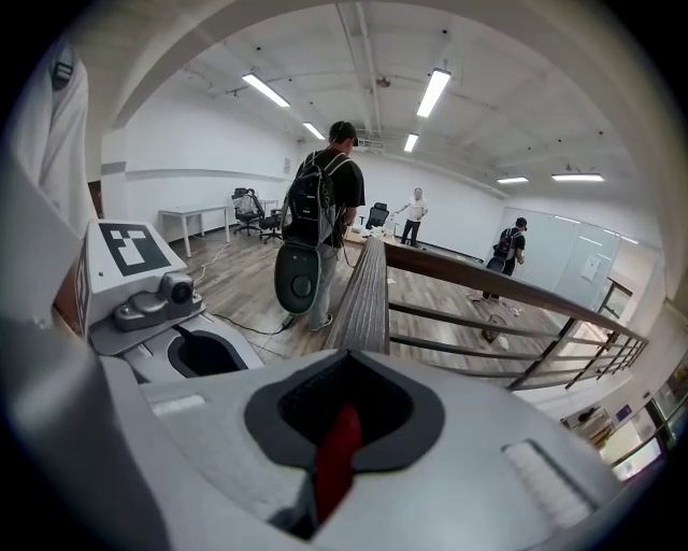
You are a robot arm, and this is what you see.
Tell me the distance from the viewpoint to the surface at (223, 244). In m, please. 2.58 meters
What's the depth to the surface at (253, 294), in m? 1.59 meters
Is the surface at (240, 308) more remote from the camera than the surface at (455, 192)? No
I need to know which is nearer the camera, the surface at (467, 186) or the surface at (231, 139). The surface at (231, 139)
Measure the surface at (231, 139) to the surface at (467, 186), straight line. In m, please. 6.72 meters
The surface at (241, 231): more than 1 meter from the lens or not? Yes
